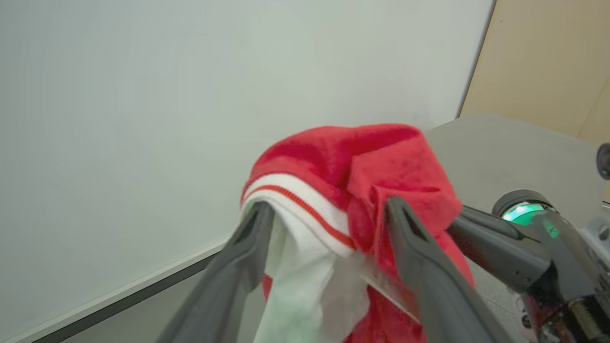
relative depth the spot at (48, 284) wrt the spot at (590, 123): -48cm
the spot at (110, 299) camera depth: 65cm
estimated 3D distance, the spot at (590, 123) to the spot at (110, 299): 176cm
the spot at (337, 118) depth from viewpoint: 93cm
